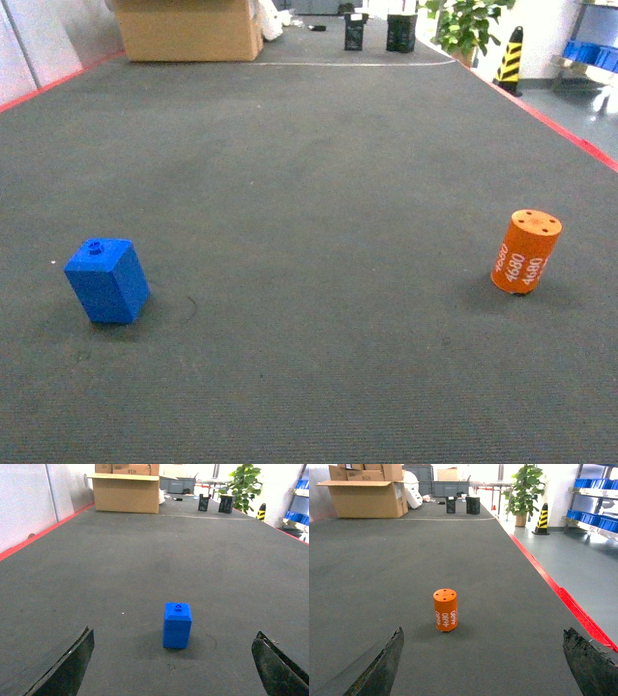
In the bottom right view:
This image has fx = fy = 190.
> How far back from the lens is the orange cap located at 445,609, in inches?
14.3 in
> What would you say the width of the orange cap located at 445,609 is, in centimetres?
4.4 cm
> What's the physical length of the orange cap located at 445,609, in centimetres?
8.8 cm
